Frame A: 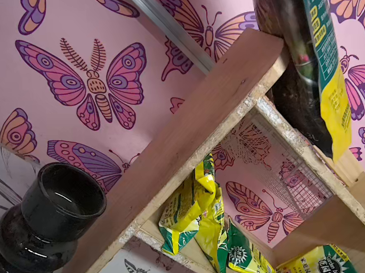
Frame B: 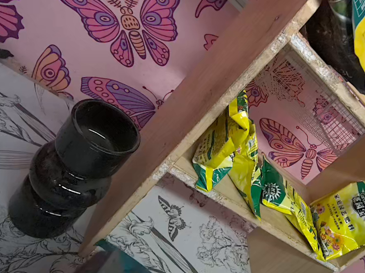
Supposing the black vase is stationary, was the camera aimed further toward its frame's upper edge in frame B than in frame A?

No.

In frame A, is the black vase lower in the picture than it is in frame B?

Yes.

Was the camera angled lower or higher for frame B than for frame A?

Lower.

